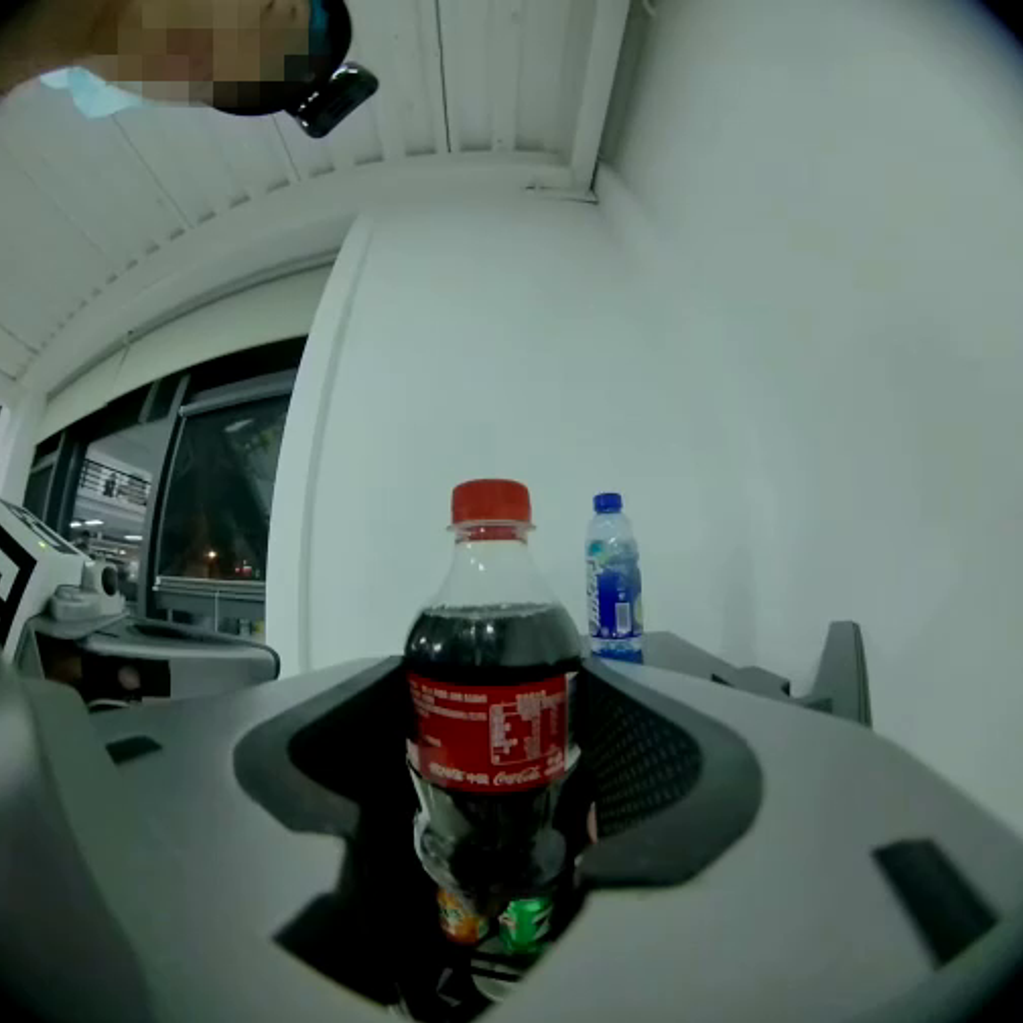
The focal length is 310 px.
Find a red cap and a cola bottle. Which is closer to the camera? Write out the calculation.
Red cap: at (480, 500), depth ≈ 9.9 cm
Cola bottle: at (492, 650), depth ≈ 7.8 cm
Compare the depths: 7.8 < 9.9
Answer: cola bottle
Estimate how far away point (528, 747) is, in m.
0.073
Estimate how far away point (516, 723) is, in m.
0.073
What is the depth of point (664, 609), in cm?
57.2
